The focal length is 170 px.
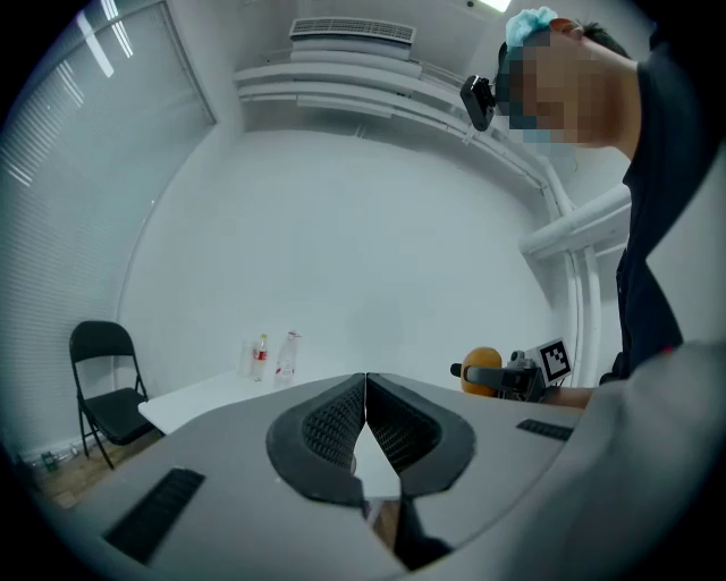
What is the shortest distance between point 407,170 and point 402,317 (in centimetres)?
118.5

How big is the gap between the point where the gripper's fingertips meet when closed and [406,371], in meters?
0.921

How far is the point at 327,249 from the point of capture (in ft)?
3.251

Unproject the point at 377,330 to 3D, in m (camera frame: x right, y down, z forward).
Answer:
(0.072, 0.227, 0.930)

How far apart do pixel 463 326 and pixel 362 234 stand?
0.878 m

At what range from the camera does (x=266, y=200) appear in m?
1.010

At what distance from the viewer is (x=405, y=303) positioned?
38.74 inches

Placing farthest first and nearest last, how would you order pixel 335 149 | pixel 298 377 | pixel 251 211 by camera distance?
pixel 335 149 → pixel 251 211 → pixel 298 377

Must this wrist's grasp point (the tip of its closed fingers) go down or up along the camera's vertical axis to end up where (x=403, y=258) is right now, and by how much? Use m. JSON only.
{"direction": "up", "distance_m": 0.252}

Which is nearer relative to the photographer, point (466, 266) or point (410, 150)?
point (466, 266)

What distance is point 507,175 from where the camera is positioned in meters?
1.507

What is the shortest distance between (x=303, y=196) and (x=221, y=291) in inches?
31.57

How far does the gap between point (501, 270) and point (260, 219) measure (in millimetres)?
1825

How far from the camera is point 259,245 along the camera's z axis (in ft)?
3.083

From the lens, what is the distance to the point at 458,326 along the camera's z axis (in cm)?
100.3

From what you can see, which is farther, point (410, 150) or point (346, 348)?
point (410, 150)

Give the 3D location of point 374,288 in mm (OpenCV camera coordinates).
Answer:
(61, -6, 978)

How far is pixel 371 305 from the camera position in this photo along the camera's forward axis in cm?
95.4

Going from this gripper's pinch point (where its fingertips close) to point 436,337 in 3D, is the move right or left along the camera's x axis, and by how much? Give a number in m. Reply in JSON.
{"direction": "right", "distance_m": 0.425}

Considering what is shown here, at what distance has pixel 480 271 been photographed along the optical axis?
111.9 cm

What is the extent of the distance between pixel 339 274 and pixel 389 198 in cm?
67.6

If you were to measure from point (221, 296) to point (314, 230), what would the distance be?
692 millimetres

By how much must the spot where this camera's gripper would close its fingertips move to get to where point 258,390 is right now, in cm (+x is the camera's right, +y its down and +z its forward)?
(-50.9, 42.5, 55.4)

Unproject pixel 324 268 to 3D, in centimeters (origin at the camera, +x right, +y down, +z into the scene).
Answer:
(-22.6, -12.4, 96.5)

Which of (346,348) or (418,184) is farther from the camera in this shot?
(418,184)

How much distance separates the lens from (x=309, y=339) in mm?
872

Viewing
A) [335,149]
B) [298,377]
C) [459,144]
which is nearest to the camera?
[298,377]
